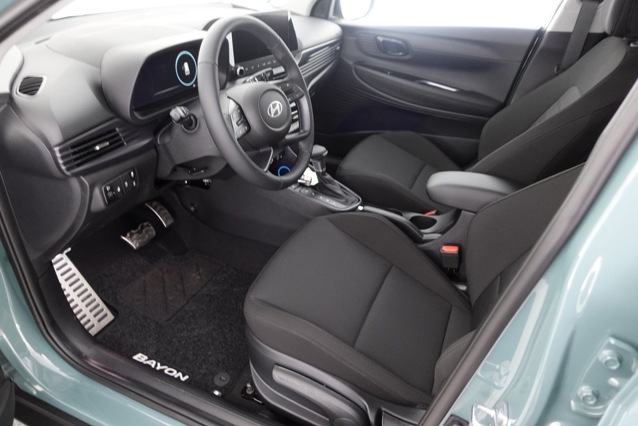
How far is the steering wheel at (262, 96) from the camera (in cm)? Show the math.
Opposite edges: (231, 16), (278, 190)
Real size ≈ 39.1 cm
Size in pixels = sqrt((278 - 231)^2 + (190 - 16)^2) = 180 px
Focal length ≈ 420 px
Depth = focal length * real size / size in pixels = 420 * 39.1 / 180 = 91.2 cm
